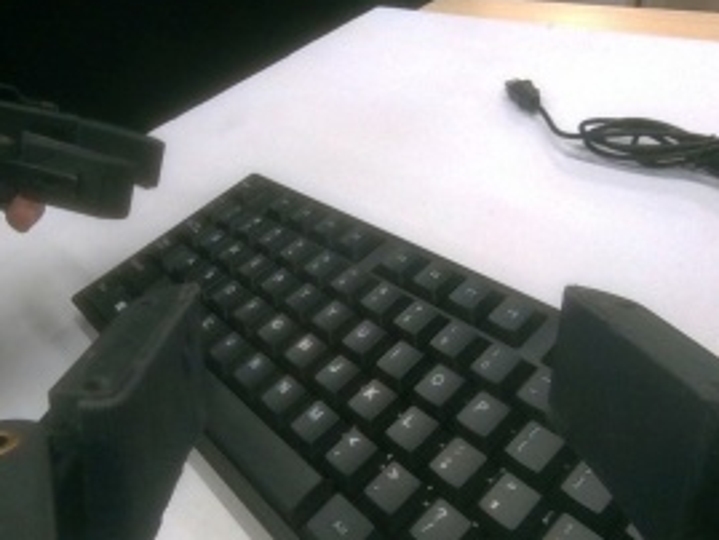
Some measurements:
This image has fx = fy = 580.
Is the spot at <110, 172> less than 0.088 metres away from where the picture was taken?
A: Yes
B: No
B
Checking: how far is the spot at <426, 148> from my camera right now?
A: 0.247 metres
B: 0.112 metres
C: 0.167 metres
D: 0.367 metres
D
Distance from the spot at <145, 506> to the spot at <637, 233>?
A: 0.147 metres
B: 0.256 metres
B
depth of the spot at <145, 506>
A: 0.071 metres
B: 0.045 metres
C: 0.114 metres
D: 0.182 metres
A
